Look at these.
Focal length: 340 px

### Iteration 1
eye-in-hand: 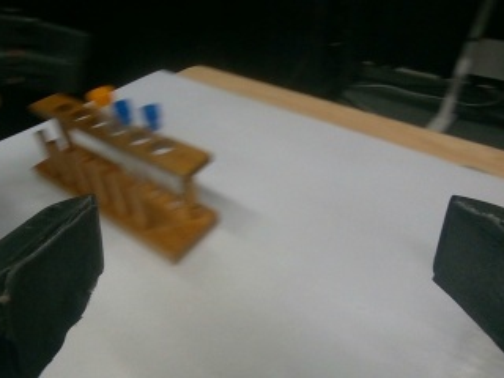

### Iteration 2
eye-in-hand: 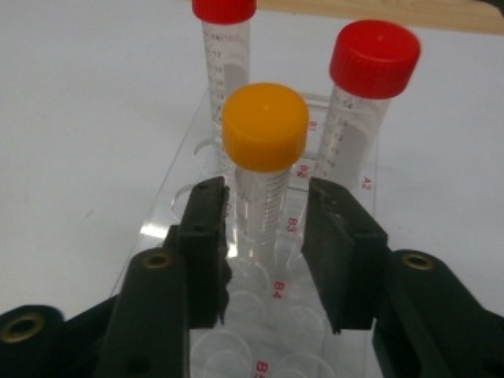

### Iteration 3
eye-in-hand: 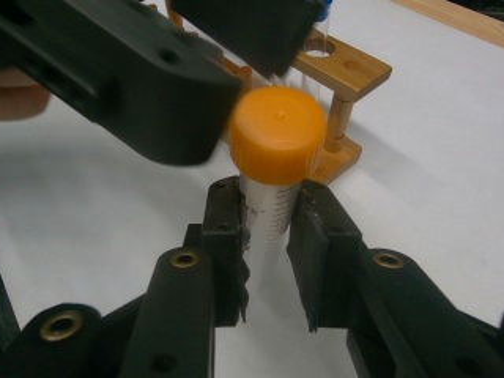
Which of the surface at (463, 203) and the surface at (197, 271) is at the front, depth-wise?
The surface at (197, 271).
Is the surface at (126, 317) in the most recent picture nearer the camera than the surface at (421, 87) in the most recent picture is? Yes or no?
Yes.
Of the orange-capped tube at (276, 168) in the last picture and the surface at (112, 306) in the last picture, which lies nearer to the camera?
The orange-capped tube at (276, 168) in the last picture.
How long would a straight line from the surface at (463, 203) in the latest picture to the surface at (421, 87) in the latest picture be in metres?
0.136 m.
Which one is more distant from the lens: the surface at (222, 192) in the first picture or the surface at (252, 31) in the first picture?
The surface at (252, 31) in the first picture.
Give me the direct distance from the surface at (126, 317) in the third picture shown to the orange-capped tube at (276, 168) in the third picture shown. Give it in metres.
0.040 m.
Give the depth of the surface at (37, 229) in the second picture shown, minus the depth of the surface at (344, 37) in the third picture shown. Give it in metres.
-0.196 m.
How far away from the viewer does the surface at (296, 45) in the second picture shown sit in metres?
0.293 m.
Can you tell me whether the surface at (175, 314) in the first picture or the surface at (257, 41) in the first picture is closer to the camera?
The surface at (175, 314) in the first picture.
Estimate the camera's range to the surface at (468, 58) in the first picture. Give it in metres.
1.464 m.
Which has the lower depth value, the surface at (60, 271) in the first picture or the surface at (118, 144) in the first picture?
The surface at (60, 271) in the first picture.
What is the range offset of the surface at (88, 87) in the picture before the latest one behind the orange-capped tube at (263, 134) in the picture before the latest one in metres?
0.187 m.
